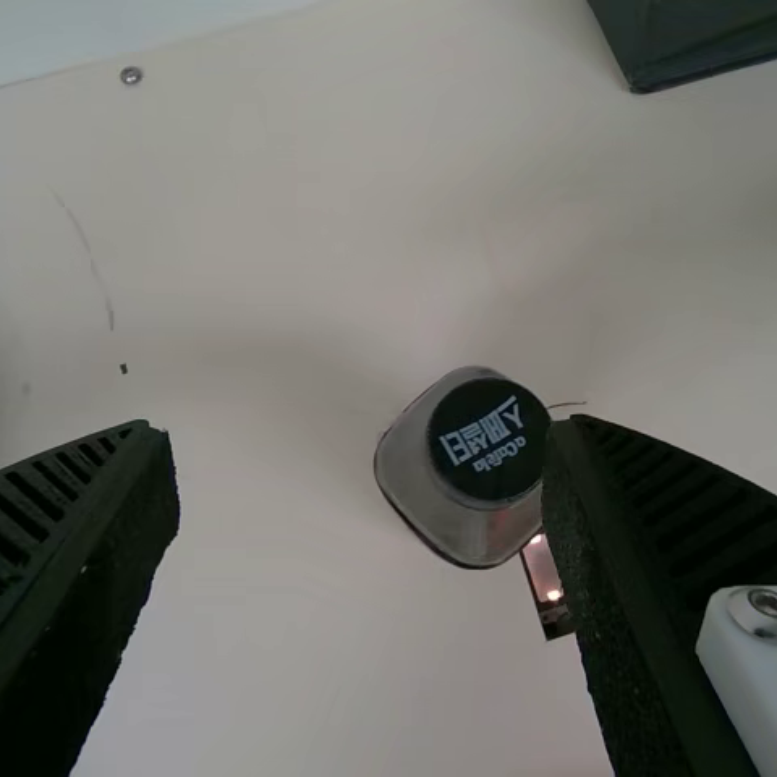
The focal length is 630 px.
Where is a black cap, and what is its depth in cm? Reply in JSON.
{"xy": [489, 424], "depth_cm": 18.8}
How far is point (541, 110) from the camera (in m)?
0.411
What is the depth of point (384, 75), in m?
0.421
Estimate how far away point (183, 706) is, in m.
0.321
